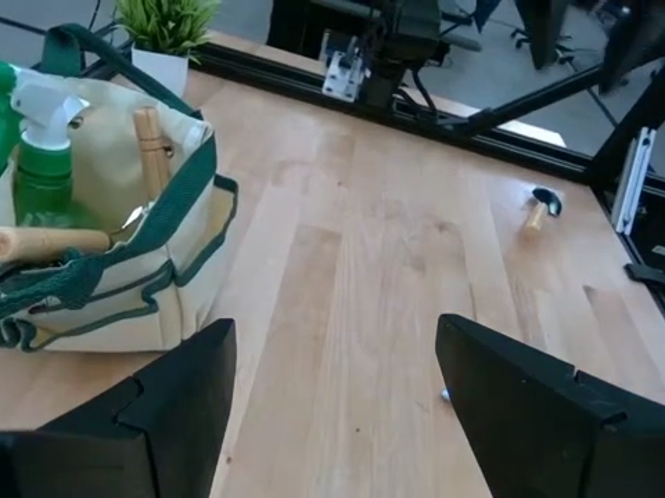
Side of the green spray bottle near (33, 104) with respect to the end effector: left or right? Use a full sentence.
In this image, the green spray bottle near (33, 104) sits on the gripper's left.
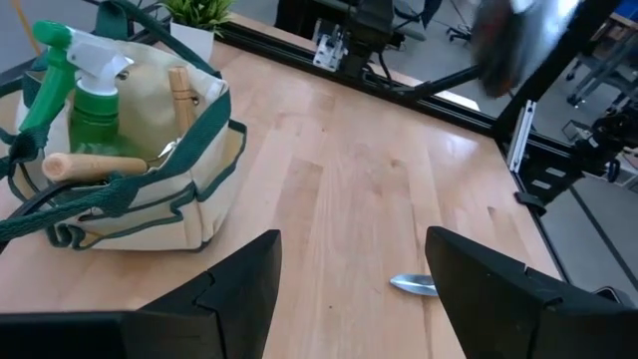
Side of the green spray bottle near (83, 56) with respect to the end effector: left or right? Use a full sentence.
In this image, the green spray bottle near (83, 56) sits on the gripper's left.
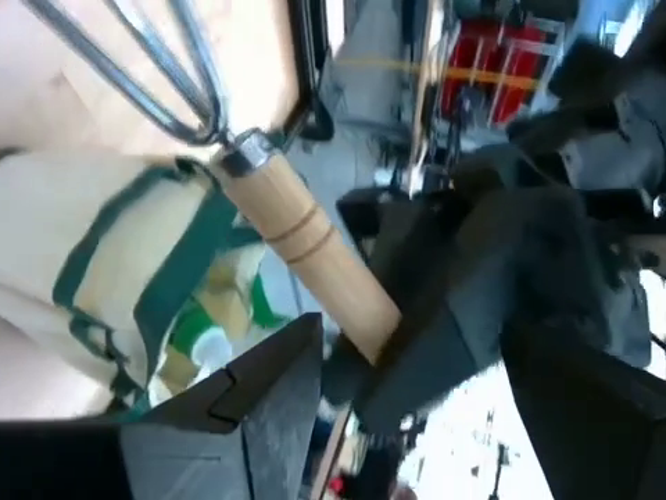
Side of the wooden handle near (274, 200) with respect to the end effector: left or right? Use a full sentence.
In this image, the wooden handle near (274, 200) sits on the gripper's left.
